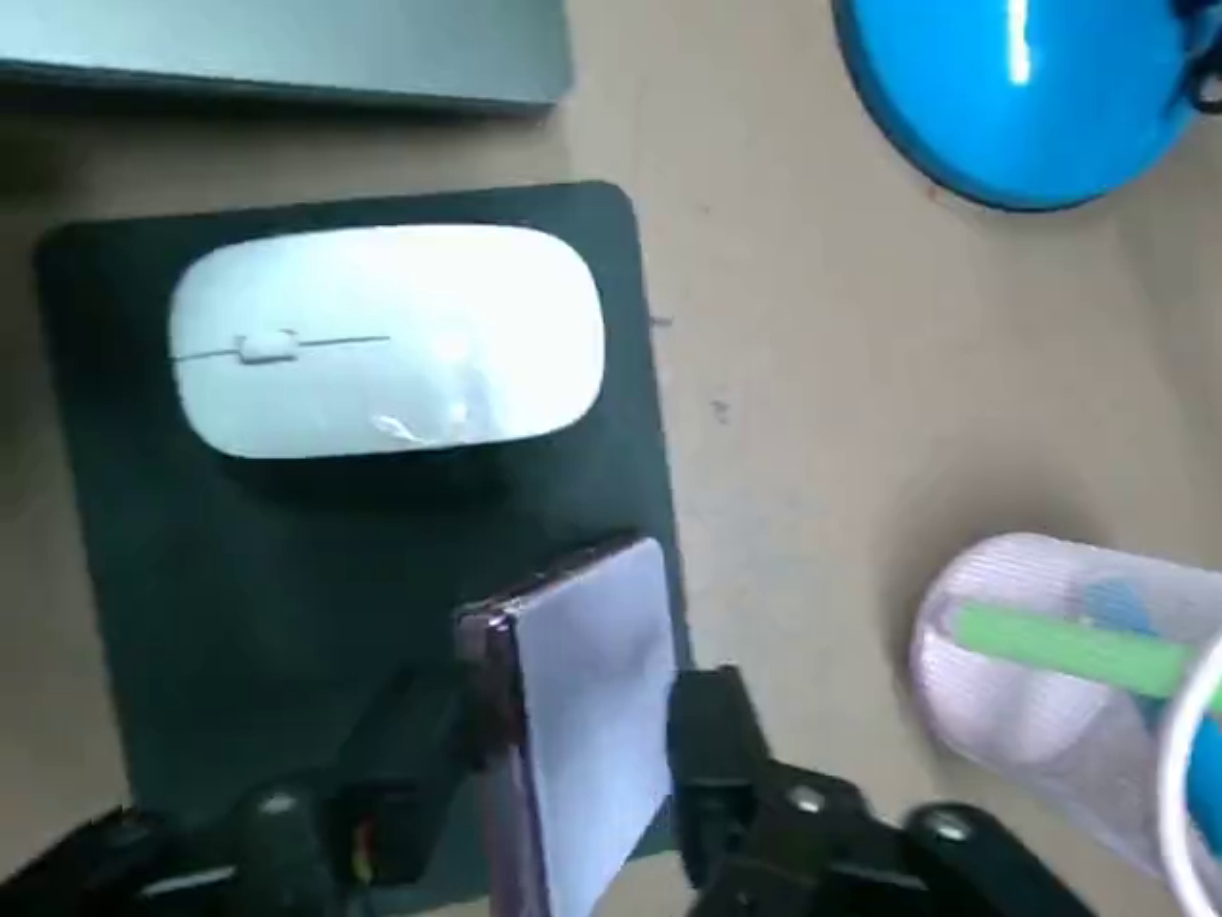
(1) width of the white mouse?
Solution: Approximately 2.2 in
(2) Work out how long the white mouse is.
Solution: Approximately 4.3 in
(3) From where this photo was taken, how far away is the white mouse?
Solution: Approximately 7.3 in
